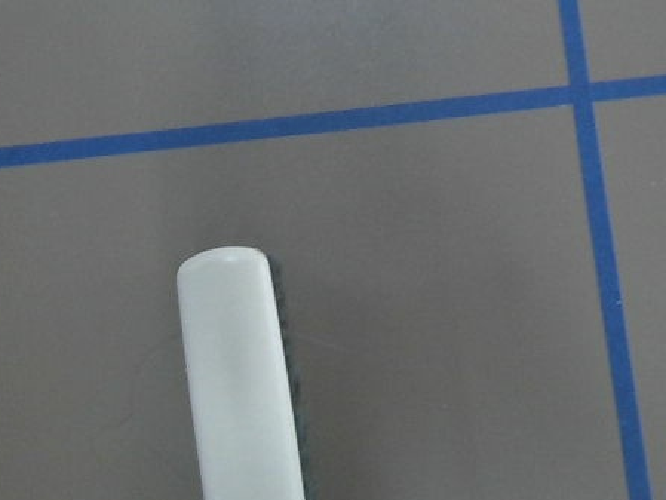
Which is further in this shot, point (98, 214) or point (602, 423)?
point (98, 214)

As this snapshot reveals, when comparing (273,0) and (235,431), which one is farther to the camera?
(273,0)

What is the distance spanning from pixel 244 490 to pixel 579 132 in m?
0.224

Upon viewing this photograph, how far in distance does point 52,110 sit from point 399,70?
0.174 meters

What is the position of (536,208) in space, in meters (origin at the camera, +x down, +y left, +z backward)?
(-0.020, -0.098, -0.326)

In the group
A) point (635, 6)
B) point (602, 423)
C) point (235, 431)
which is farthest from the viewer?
point (635, 6)

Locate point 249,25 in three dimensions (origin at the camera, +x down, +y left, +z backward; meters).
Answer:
(-0.112, 0.041, -0.345)

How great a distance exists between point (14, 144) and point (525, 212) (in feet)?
0.832

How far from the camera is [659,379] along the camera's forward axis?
313 millimetres

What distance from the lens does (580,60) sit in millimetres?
333

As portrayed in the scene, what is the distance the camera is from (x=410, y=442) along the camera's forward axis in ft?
1.041

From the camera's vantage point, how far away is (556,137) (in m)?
0.329

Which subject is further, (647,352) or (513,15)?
(513,15)

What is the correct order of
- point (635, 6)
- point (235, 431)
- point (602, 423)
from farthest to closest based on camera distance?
point (635, 6)
point (602, 423)
point (235, 431)

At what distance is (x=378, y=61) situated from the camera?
0.339 meters

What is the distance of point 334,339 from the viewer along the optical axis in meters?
0.325

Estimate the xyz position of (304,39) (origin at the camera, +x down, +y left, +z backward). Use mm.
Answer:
(-105, 14, -343)

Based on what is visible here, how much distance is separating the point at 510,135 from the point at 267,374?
0.165 metres

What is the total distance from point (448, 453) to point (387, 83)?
179mm

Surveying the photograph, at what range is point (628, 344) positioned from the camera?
1.036 feet

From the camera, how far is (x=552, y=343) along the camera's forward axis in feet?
1.044

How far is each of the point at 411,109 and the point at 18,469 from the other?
25.3cm

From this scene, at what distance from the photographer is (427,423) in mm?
318
